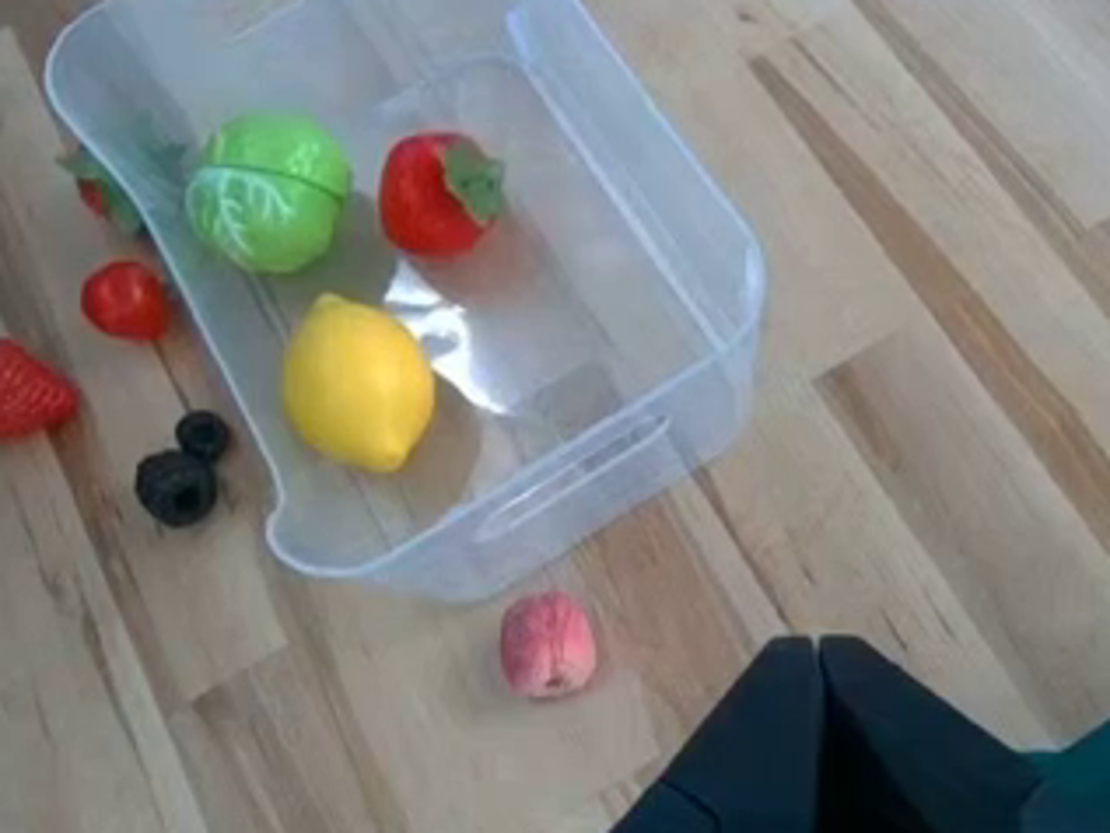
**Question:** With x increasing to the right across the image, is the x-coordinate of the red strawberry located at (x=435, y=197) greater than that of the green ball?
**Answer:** yes

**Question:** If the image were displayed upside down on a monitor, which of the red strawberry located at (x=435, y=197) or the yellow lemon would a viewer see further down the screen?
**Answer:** the red strawberry

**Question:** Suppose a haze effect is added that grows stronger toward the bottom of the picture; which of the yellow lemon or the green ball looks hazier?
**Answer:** the yellow lemon

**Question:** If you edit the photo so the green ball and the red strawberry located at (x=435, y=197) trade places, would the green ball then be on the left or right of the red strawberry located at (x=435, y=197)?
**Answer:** right

